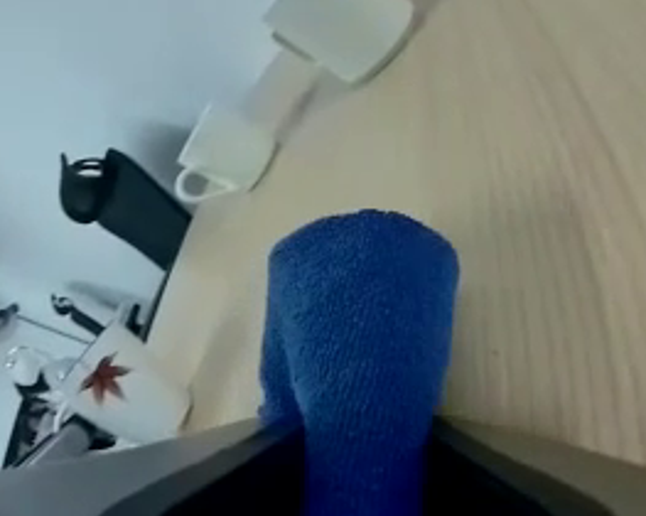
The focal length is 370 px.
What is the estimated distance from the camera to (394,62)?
248 mm

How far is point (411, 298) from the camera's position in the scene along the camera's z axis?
9.2 centimetres

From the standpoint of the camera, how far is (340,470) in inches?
3.20

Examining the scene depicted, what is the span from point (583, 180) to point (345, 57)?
0.226m

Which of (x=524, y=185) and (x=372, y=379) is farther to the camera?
(x=524, y=185)

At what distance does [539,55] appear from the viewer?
128 millimetres

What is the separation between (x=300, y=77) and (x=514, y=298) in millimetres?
485

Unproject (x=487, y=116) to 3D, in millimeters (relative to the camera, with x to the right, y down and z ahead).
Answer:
(70, -61, 144)

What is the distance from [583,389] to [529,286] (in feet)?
0.115

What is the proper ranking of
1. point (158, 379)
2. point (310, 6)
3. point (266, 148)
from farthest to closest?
point (266, 148) > point (158, 379) > point (310, 6)

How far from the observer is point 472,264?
0.407 feet

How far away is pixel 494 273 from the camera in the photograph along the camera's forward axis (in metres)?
0.114

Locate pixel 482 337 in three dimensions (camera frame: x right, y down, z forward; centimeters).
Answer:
(5.0, 2.6, 10.9)

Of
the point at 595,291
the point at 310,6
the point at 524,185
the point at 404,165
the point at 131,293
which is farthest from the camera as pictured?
the point at 131,293

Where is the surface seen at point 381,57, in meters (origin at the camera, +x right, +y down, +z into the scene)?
(0.042, -0.153, 0.259)

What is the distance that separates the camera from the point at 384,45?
253mm

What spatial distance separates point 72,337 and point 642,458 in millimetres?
3779

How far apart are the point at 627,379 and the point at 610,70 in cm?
10.2

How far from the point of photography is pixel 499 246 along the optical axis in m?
0.117

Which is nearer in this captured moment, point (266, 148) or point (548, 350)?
point (548, 350)

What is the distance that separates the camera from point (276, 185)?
0.357 m

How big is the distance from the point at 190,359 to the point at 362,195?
0.260m

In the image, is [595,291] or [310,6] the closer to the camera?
[595,291]
